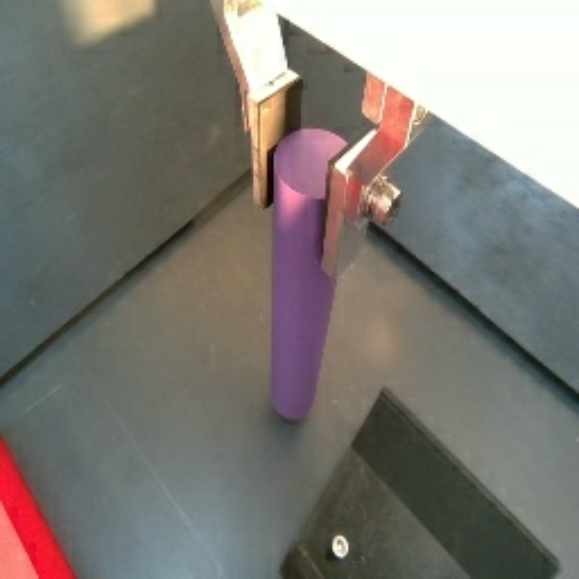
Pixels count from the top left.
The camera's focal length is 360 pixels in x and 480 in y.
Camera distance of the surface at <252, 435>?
I'd estimate 10.0 inches.
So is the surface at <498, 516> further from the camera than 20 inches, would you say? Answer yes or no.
No.
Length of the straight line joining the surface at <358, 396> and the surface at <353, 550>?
Somewhere around 3.2 inches.
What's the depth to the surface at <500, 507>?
Close to 8.2 inches.
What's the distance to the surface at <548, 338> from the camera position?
That's 11.2 inches.
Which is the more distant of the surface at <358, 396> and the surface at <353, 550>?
the surface at <358, 396>
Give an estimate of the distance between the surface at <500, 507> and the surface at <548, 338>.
Roughly 5.2 inches in a straight line.
